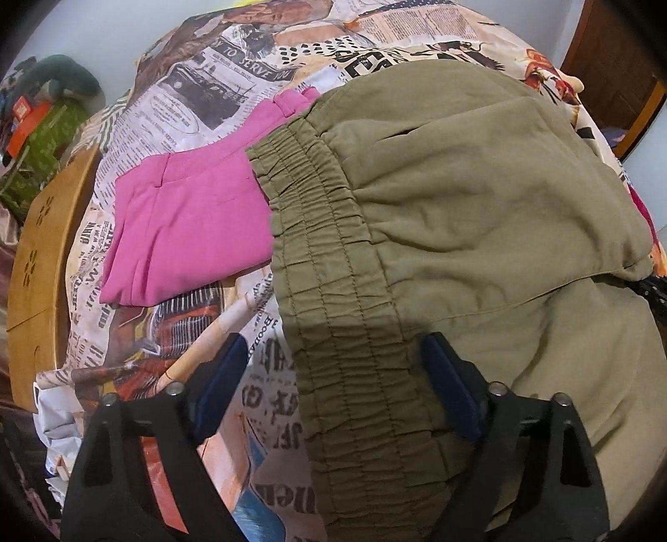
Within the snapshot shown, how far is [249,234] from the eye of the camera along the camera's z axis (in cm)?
16.9

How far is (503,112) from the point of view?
10.2 centimetres

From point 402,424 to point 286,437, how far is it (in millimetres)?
60

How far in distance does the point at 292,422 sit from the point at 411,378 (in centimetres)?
6.7

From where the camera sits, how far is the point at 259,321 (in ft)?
0.491

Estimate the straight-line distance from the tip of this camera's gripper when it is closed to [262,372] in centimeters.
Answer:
5.0

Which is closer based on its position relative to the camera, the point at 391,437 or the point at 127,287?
the point at 391,437

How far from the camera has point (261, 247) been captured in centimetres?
16.4

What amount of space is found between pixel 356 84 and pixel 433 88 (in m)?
0.052

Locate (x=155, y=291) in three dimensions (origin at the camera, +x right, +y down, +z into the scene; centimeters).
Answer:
(-14.3, 1.8, 16.8)

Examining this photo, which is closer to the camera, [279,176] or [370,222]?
[370,222]

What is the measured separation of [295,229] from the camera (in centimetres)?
13.2

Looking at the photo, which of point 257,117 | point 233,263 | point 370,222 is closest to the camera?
point 370,222

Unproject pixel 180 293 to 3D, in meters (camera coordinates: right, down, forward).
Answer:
(-0.123, 0.020, 0.178)

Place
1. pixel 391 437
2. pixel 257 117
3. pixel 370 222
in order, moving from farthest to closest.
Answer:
pixel 257 117, pixel 370 222, pixel 391 437

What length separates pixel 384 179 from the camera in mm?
124

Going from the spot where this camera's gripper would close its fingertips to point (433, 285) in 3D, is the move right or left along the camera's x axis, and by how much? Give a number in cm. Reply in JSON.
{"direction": "right", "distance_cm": 4.4}

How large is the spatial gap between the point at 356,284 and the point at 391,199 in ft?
0.151

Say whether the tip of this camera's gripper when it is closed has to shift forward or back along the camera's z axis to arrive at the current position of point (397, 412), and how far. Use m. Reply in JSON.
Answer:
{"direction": "back", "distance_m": 0.042}

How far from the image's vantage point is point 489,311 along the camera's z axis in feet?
0.326

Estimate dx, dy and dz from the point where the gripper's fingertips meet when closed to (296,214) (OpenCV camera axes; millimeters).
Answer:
(-20, -64, 5)

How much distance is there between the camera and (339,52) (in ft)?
0.899

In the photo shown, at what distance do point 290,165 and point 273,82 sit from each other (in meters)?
0.236

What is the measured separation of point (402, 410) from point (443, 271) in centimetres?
6.2

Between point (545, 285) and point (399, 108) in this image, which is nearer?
point (545, 285)

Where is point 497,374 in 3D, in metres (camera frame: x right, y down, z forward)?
(0.072, 0.047, 0.089)

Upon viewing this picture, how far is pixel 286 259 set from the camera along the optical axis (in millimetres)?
126
